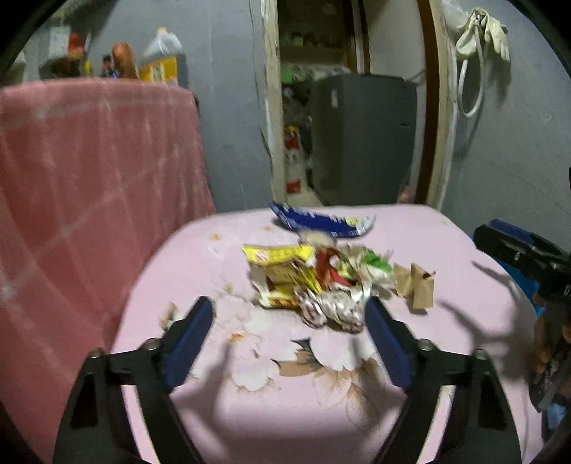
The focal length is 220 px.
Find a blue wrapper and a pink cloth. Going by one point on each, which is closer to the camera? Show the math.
Blue wrapper: pixel (296, 218), depth ≈ 29.3 cm
Pink cloth: pixel (326, 402), depth ≈ 10.7 cm
Depths: 10.7 < 29.3
Closer to the camera: pink cloth
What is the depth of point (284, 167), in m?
0.71
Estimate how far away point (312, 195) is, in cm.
162.4
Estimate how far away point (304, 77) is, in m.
1.43
